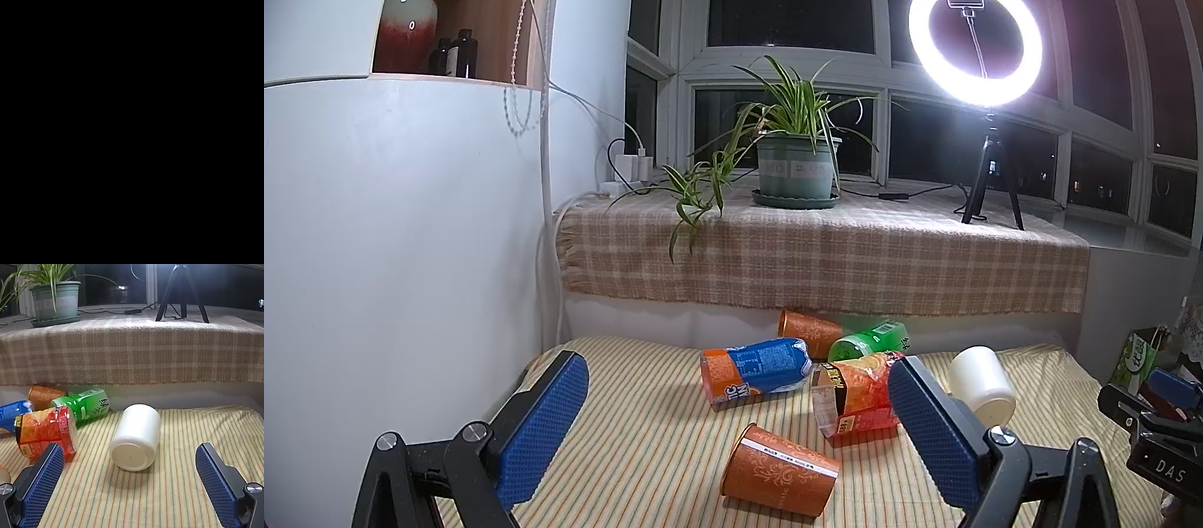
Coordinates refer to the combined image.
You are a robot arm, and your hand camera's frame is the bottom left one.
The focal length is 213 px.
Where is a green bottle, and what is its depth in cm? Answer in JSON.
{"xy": [84, 406], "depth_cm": 42.0}
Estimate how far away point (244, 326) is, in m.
0.444
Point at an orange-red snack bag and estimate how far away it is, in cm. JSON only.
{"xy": [46, 431], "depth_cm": 30.5}
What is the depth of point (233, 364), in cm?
44.7
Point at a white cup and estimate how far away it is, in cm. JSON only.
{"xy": [136, 441], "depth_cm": 28.7}
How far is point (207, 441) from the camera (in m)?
0.357
